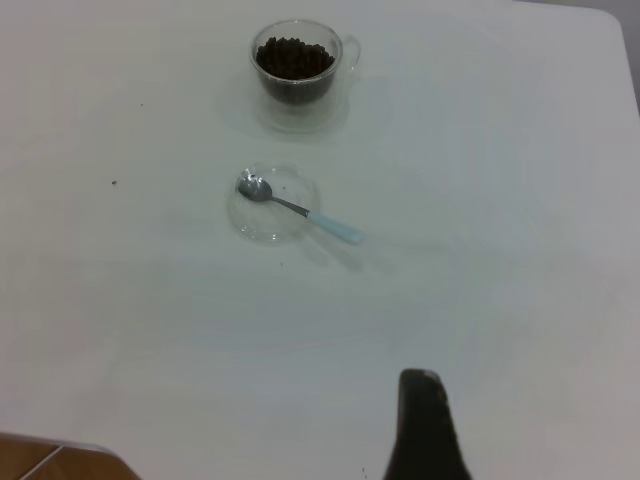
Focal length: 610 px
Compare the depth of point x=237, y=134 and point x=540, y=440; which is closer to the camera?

Point x=540, y=440.

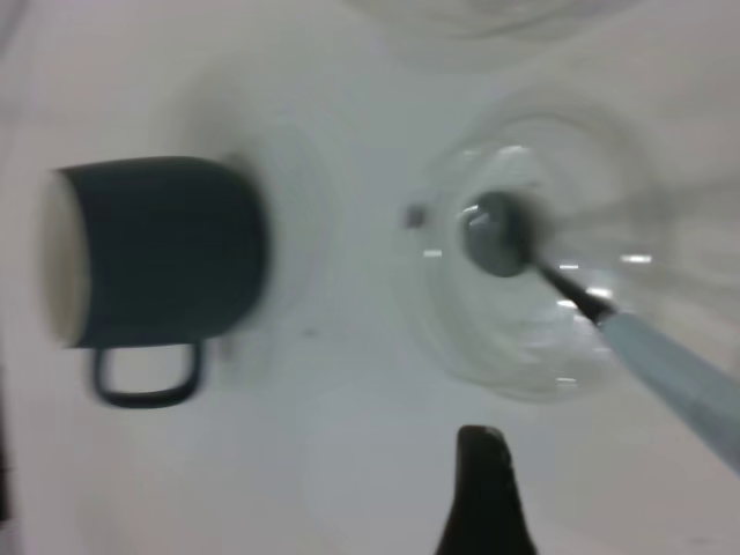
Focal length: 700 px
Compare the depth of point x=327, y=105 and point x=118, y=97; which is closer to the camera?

Point x=327, y=105.

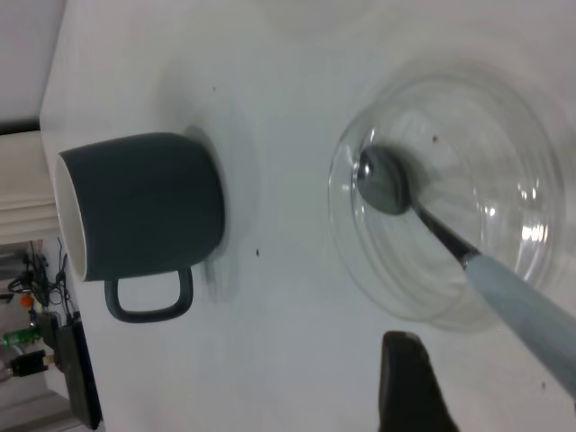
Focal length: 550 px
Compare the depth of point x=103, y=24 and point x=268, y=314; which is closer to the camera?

Point x=268, y=314.

